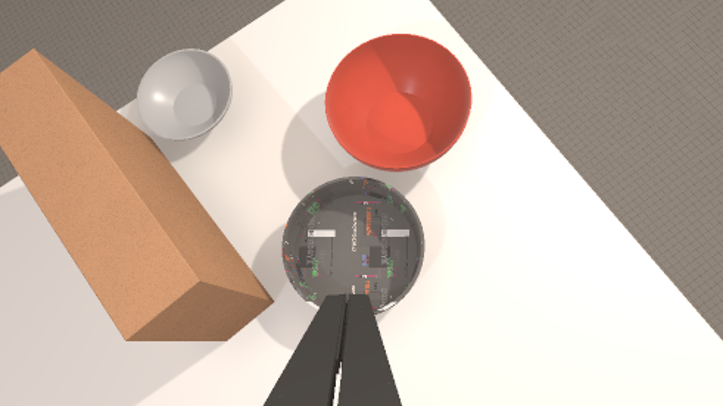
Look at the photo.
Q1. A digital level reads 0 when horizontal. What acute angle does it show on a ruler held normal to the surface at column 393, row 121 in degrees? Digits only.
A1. 90

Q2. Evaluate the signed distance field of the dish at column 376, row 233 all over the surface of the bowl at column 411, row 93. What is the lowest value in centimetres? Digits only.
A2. 1.0

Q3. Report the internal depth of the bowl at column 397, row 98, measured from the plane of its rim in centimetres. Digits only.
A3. 5.3

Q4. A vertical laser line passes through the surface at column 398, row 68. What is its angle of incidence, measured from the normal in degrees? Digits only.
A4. 48

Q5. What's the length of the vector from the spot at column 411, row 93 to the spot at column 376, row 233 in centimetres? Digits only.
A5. 15.3

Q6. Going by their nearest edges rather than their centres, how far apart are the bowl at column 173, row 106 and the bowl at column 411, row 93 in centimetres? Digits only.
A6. 10.8

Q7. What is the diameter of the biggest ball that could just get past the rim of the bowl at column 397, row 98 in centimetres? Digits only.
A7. 13.4

